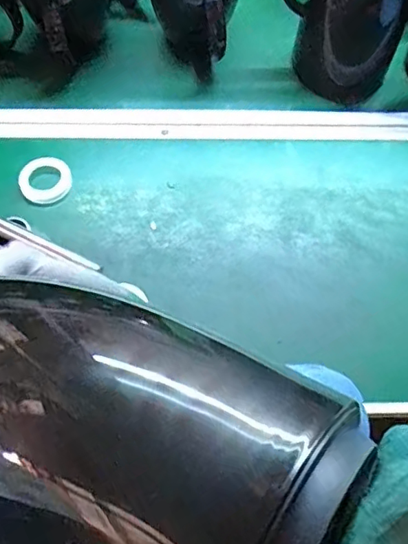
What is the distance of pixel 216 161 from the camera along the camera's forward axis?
65.8 centimetres

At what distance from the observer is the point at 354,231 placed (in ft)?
2.046

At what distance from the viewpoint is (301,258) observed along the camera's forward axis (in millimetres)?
605

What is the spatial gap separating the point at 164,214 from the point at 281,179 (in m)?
0.148

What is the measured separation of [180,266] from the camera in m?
0.601

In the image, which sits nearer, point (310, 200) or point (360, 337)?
point (360, 337)

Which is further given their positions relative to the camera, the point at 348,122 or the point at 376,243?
the point at 348,122

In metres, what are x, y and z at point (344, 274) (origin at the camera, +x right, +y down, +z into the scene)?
(0.155, 0.003, 0.602)

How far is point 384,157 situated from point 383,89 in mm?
120

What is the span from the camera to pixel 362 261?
0.609 m

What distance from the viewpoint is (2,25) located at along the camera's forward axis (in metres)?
0.750

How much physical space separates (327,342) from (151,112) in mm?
357

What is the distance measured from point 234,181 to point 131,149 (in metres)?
0.134

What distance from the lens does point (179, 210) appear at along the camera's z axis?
62.4 cm

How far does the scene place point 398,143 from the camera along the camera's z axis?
68.0 cm

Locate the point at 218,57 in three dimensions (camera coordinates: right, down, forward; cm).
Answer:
(1.9, -27.5, 68.2)

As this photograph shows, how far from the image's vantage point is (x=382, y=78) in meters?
0.709

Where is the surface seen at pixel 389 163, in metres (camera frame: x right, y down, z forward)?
(0.228, -0.133, 0.659)

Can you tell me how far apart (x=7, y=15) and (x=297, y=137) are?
1.427ft

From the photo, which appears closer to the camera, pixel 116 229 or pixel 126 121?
pixel 116 229

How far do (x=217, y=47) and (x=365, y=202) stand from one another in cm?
26.6
